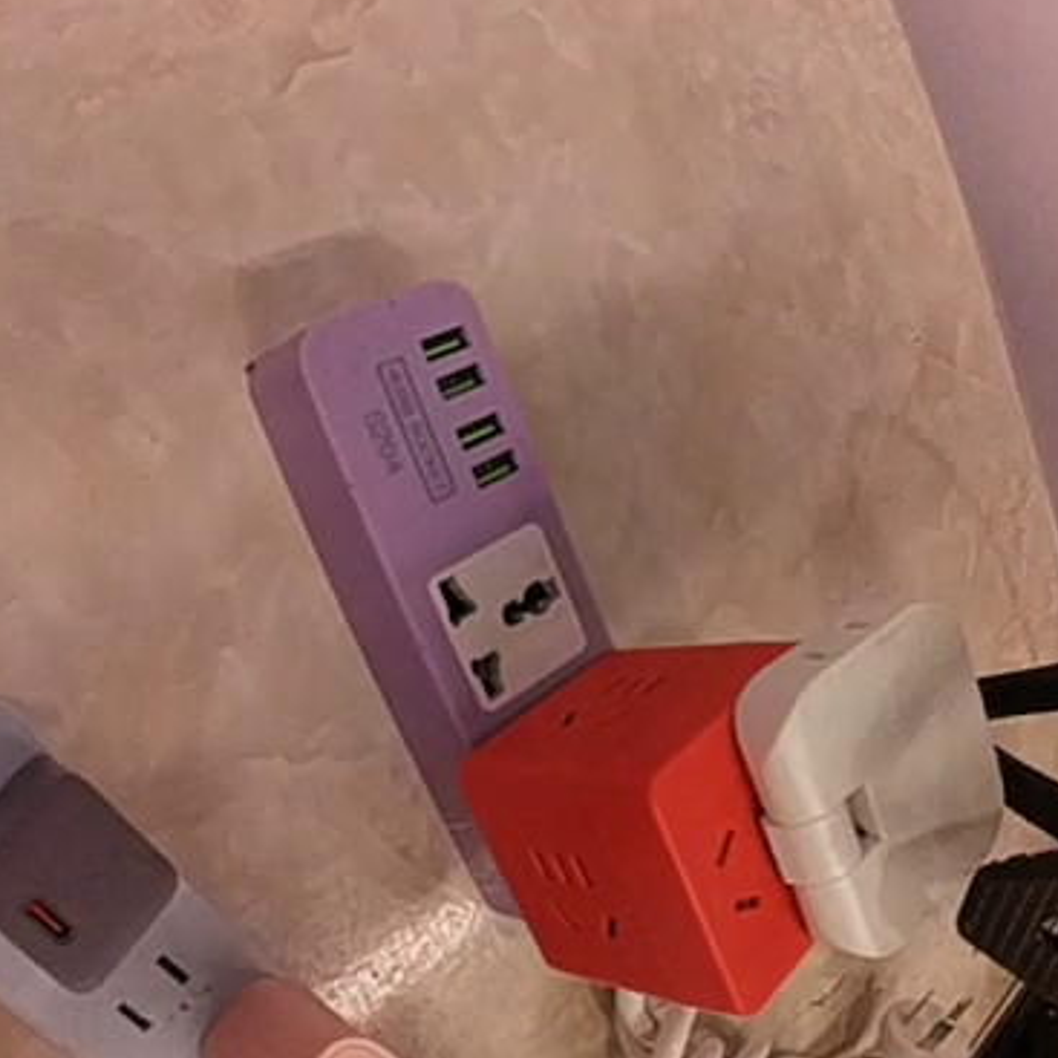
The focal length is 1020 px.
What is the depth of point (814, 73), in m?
0.376
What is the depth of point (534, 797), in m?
0.201
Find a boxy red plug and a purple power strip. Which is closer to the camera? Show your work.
Boxy red plug: pixel (615, 802), depth ≈ 18.5 cm
Purple power strip: pixel (390, 413), depth ≈ 21.3 cm
Compare the depths: 18.5 < 21.3
Answer: boxy red plug
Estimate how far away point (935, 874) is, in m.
0.205
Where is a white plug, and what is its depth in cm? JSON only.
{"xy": [866, 730], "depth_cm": 19.2}
